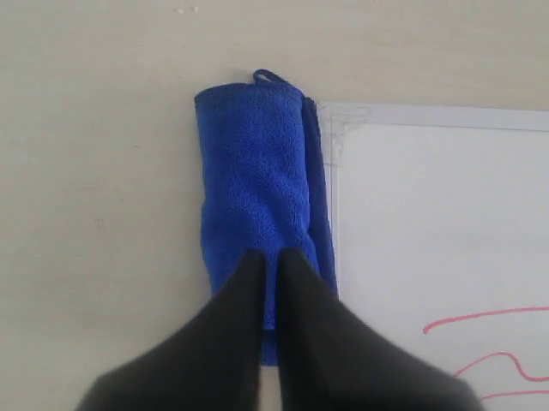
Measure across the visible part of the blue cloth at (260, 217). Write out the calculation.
Physical size: about 7.7 cm
Edge pixels: (202, 224), (326, 210)
Apparent size = sqrt((326 - 202)^2 + (224 - 210)^2) = 125 px
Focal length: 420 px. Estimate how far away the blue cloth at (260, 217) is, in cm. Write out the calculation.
Depth = focal length * physical size / apparent size = 420 * 7.7 / 125 = 25.9 cm
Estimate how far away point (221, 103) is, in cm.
24.6
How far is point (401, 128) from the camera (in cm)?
29.1
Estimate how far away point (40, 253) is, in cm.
25.6
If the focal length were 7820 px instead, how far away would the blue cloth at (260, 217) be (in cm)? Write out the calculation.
Depth = focal length * physical size / apparent size = 7820 * 7.7 / 125 = 481.7 cm
